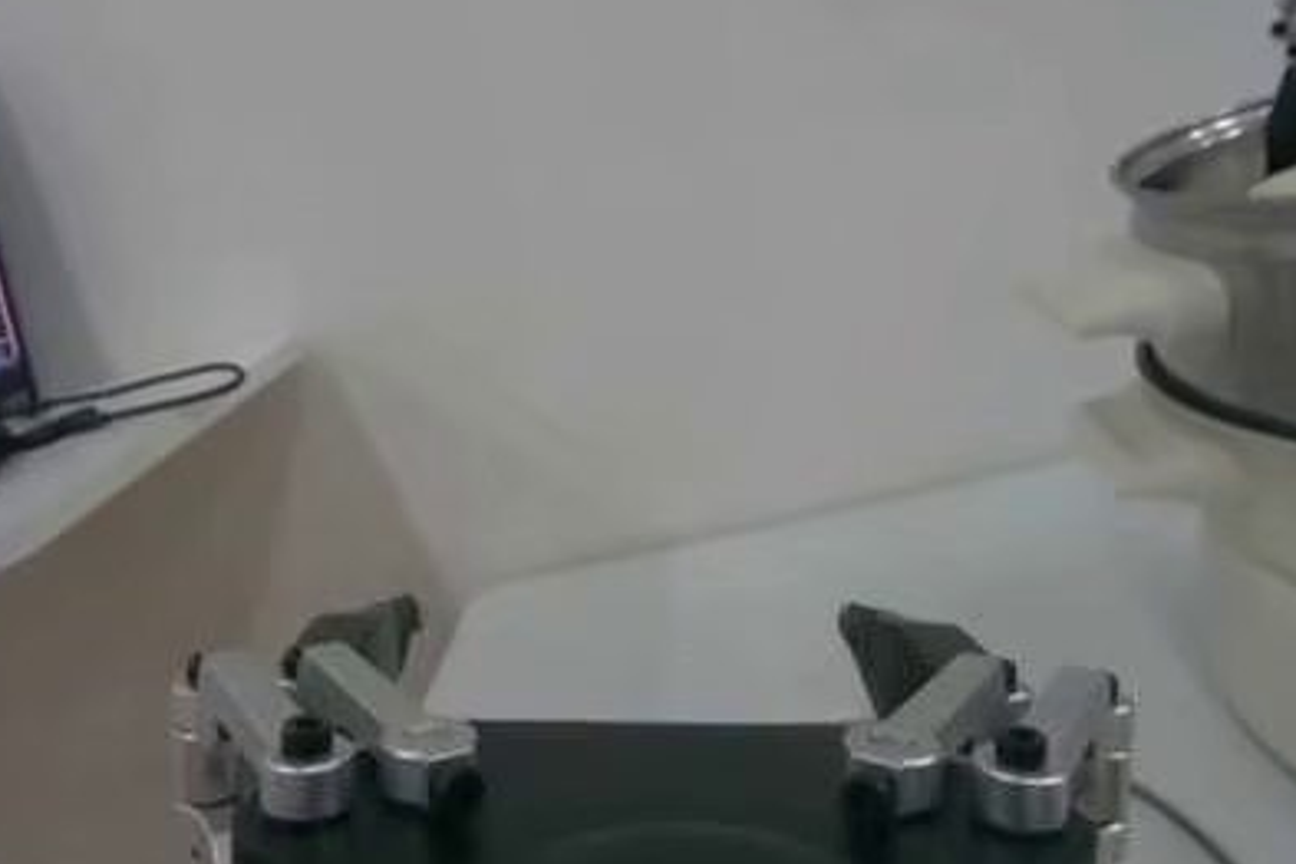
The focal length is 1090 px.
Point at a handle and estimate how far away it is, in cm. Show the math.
Position in the image: (1155, 460)
Endpoints: (1121, 494), (1175, 423)
Apparent size = sqrt((1175 - 1121)^2 + (494 - 423)^2) = 89 px
Physical size: about 3.2 cm
Distance = focal length * physical size / apparent size = 1090 * 3.2 / 89 = 39.2 cm
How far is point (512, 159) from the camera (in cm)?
68.5
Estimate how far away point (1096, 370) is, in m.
0.667
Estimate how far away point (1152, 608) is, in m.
0.511
